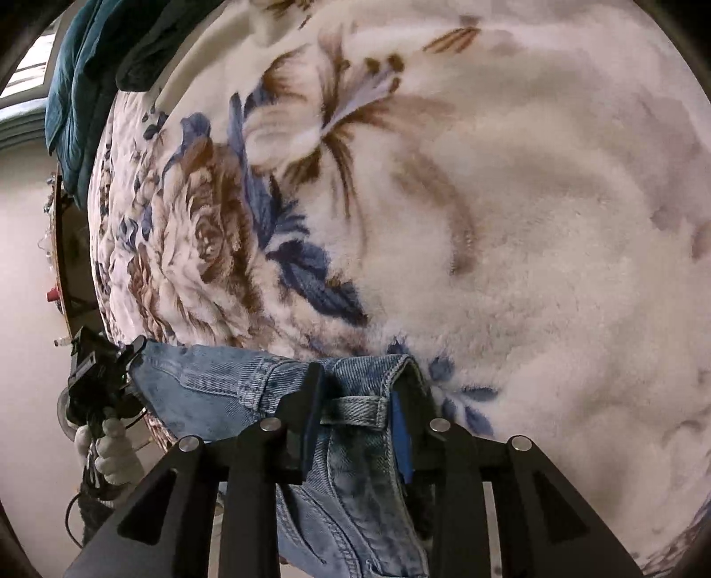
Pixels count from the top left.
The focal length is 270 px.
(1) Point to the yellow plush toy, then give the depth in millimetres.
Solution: No yellow plush toy visible
(2) How far off is the floral fleece blanket near (510,222) from whoever took this picture?
Solution: Roughly 80 mm
